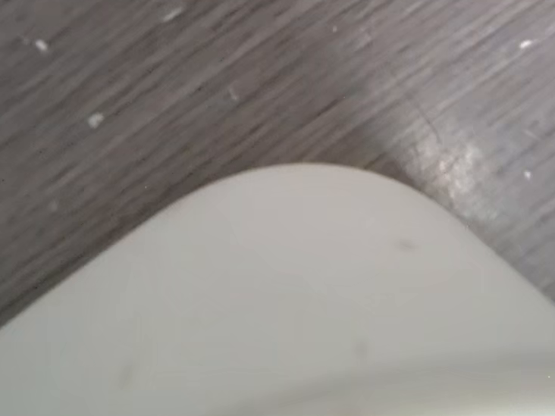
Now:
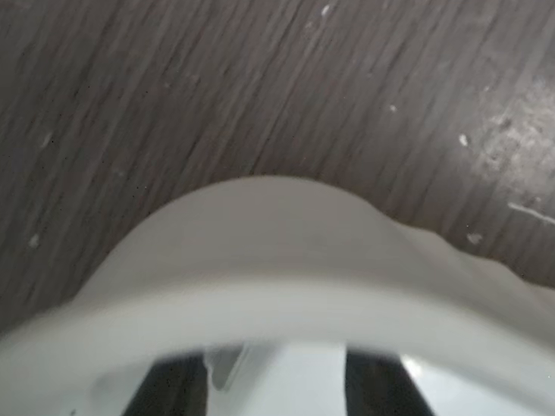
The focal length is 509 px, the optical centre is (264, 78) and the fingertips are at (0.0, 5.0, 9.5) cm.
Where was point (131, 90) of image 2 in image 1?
[296, 13]
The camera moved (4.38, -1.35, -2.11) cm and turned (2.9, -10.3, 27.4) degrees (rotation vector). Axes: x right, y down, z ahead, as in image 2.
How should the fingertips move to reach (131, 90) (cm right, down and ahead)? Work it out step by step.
Same point in image 1: (296, 13)
Lens distortion: small
With the camera's turn undone = (296, 13) rotated by (-2.9, 10.3, -27.4) degrees = (357, 8)
Shift in x = 357 - 131 = 226 px
Pixels from centre = 357 - 264 = 93 px
Depth = (focal length * move right - pixels from centre * move ahead) / shift = (509 * 4.38 - 93 * (-2.11)) / 226 = (2229.42 - (-196.23)) / 226 = 2425.65 / 226 = 10.7 cm
Right of the camera = (x - centre x) * depth / focal length = (131 - 264) * 10.7 / 509 = -2.8 cm
Down from the camera = (y - centre y) * depth / focal length = (90 - 78) * 10.7 / 509 = 0.3 cm
Offset = (right, down, depth) - fingertips = (-2.8, 0.3, 10.7) - (0.0, 5.0, 9.5) = (-2.8, -4.7, 1.2) cm
Would the fingertips close on that exact spot? no
